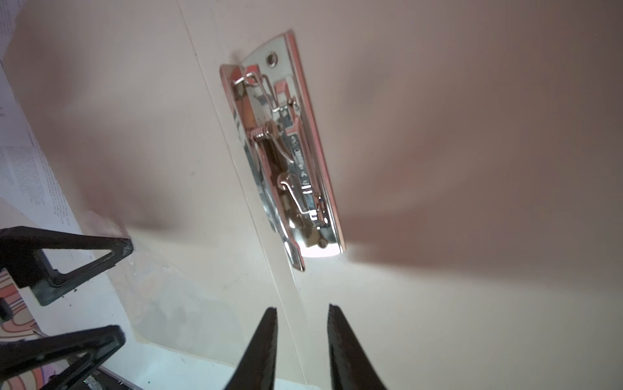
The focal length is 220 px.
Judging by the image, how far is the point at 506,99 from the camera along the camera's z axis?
0.075 metres

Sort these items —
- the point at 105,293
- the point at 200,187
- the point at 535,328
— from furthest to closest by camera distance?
the point at 105,293 > the point at 200,187 > the point at 535,328

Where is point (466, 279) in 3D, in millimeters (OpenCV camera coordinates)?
(75, 36, 99)

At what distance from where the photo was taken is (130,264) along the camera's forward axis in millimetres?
223

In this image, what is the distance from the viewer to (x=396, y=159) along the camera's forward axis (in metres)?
0.095

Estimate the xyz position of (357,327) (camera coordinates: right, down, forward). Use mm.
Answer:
(35, 76, 133)

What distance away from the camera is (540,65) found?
0.070 meters

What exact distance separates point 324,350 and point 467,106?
0.507ft

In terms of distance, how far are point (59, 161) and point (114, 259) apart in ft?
0.359

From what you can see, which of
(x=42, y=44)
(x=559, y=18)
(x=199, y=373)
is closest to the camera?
(x=559, y=18)

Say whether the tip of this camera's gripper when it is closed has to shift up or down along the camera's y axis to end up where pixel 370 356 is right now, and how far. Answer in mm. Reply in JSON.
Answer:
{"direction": "down", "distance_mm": 43}

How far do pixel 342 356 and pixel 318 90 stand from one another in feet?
0.314

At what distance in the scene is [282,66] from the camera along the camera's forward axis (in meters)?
0.102

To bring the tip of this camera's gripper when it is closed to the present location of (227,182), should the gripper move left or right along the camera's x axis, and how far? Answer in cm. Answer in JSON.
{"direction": "left", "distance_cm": 4.4}

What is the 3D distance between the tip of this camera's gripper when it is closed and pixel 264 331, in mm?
21

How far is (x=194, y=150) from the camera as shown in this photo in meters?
0.138

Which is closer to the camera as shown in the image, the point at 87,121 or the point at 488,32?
the point at 488,32

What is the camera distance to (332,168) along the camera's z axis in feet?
0.356

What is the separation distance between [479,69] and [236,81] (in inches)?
4.03

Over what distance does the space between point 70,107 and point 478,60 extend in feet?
0.882

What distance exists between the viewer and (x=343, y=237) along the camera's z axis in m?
0.118

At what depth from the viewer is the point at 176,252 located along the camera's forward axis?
7.16 inches

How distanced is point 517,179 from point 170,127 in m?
0.176

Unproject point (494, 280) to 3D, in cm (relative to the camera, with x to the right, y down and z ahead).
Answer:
(8.4, 3.5, 9.4)

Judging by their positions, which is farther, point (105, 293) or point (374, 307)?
point (105, 293)

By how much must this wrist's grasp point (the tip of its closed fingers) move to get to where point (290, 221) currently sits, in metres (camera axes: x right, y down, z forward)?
(-0.005, -0.036, 0.030)

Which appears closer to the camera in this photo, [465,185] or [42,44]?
[465,185]
